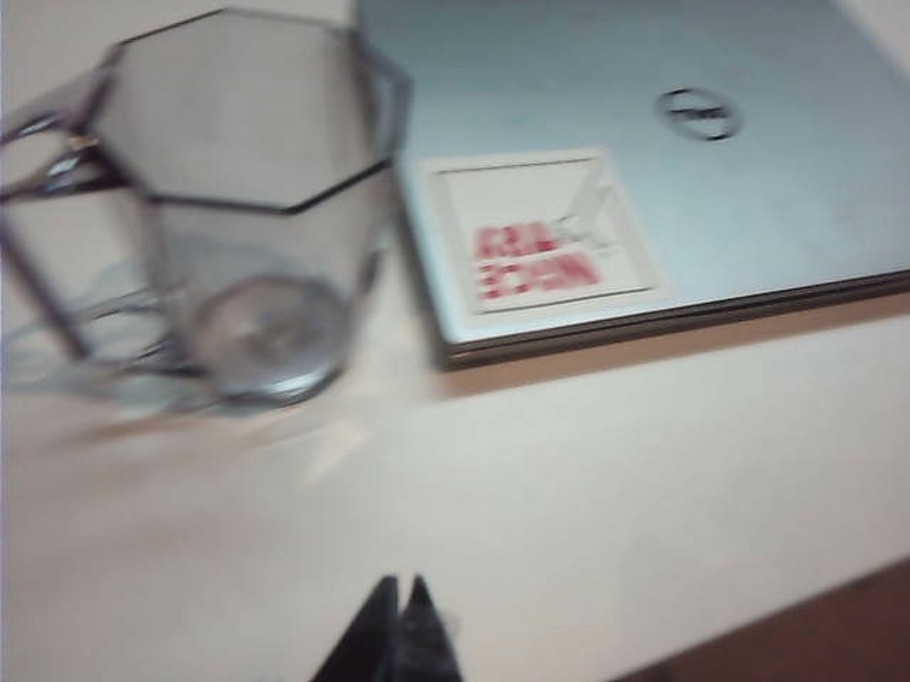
With respect to the gripper, is the cup at [242, 213] located on the left or on the right? The cup at [242, 213] is positioned to the gripper's left.
How far back from the lens is the cup at [242, 213]? The depth of the cup at [242, 213] is 14.7 cm.
